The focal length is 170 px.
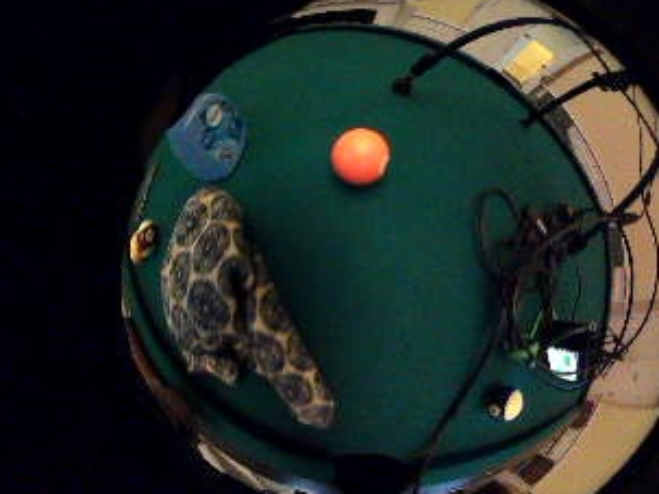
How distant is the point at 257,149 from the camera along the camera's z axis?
21.7 centimetres

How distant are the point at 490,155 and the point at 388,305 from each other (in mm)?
302

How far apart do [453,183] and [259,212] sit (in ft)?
0.808

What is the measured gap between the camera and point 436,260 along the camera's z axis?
0.155m

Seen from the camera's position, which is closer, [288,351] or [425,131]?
[288,351]

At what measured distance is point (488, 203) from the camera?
0.501ft

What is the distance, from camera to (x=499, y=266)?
0.439 feet

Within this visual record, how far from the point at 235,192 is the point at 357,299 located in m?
0.206

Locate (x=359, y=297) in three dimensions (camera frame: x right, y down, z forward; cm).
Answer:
(3.0, 5.1, 16.0)

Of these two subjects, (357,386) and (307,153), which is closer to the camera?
(357,386)

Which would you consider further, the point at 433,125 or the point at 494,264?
the point at 433,125

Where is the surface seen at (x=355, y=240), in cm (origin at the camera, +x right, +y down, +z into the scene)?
(2.7, -0.7, 17.1)

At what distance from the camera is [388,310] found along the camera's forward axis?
154 mm

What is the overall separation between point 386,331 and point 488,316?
0.454ft

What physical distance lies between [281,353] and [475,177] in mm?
315

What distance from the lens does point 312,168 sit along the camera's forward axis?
0.641ft

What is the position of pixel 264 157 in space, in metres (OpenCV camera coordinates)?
(-0.096, -0.123, 0.211)

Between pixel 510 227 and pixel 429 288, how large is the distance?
0.529 ft

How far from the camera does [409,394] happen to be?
0.132 meters

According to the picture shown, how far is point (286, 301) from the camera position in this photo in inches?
6.70

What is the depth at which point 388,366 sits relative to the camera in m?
0.144
